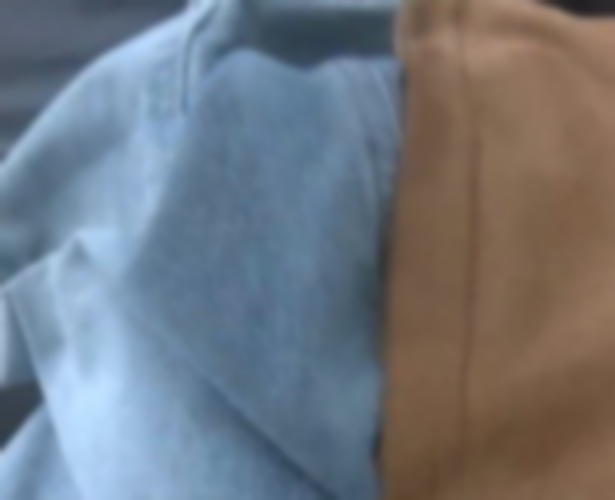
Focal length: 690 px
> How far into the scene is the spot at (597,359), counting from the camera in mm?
131 mm
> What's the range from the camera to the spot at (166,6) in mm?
322 mm
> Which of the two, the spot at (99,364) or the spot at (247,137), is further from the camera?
the spot at (99,364)
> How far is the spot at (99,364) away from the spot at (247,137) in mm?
91 mm
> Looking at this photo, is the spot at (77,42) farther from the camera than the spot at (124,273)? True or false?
true
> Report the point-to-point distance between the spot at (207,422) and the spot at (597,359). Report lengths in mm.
95 mm
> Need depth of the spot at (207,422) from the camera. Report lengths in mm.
170 mm
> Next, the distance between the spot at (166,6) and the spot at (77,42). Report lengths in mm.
46 mm
